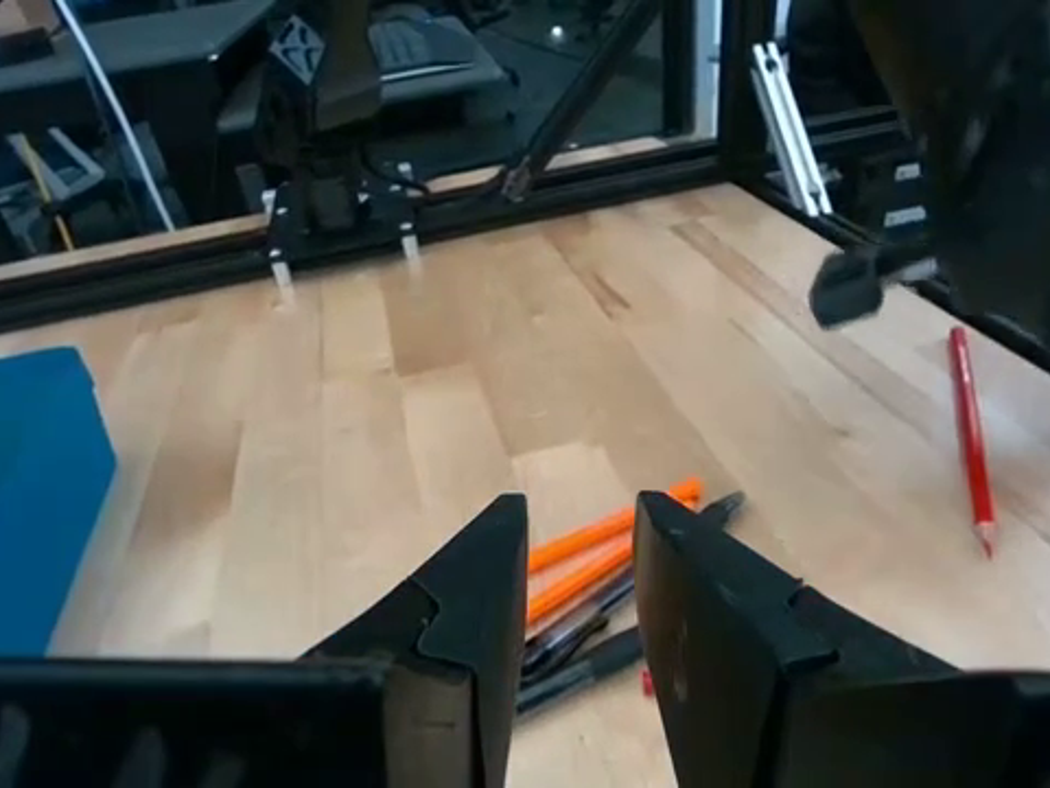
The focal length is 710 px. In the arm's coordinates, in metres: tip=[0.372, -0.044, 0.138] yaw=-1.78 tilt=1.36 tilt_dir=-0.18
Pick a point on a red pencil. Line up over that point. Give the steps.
Red pencil: pixel (961, 368)
Where the gripper would land: below the picture
Offset right in the picture ≈ 0.204 m
Offset up in the picture ≈ 0.239 m
Picture right, in the arm's axes = (cos(yaw), sin(yaw)) = (cos(-1.78), sin(-1.78)) = (-0.208, -0.978)
Picture up, in the arm's axes = (-sin(yaw), cos(yaw)) = (0.978, -0.208)
Move = offset right × picture right + offset up × picture up = 0.204 × (-0.208, -0.978) + 0.239 × (0.978, -0.208) = (0.191, -0.249) m
Target = tip + move = (0.372, -0.044) + (0.191, -0.249) = (0.563, -0.293) m
Length of the move = √(0.191² + (-0.249)²) = 0.314 m
Lined up to begin with (within 0.02 m)? 0.314 ≥ 0.02, so no
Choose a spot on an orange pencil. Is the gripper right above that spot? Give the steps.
Orange pencil: pixel (572, 546)
Where the gripper would land: below the picture
Offset right in the picture ≈ -0.006 m
Offset up in the picture ≈ 0.137 m
Picture right, in the arm's axes = (cos(yaw), sin(yaw)) = (cos(-1.78), sin(-1.78)) = (-0.208, -0.978)
Picture up, in the arm's axes = (-sin(yaw), cos(yaw)) = (0.978, -0.208)
Move = offset right × picture right + offset up × picture up = -0.006 × (-0.208, -0.978) + 0.137 × (0.978, -0.208) = (0.135, -0.023) m
Target = tip + move = (0.372, -0.044) + (0.135, -0.023) = (0.507, -0.067) m
Length of the move = √(0.135² + (-0.023)²) = 0.137 m
Lined up (within 0.02 m)? 0.137 ≥ 0.02, so no
